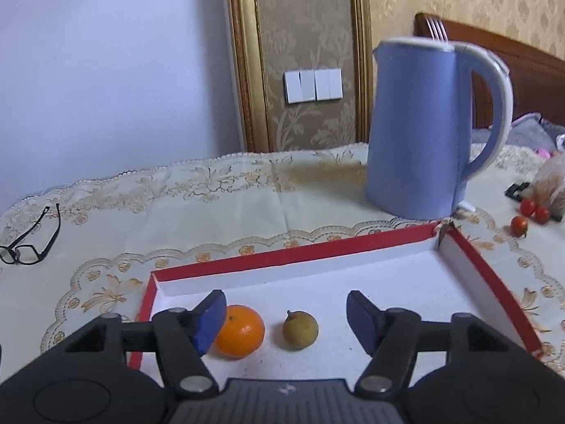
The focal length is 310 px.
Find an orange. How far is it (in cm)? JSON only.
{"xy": [239, 337], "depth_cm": 22.1}
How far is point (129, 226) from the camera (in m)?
0.426
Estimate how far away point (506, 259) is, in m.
0.300
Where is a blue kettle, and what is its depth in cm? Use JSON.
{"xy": [419, 168], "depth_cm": 35.7}
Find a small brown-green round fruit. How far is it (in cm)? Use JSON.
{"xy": [298, 329], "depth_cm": 23.2}
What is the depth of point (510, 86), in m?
0.260
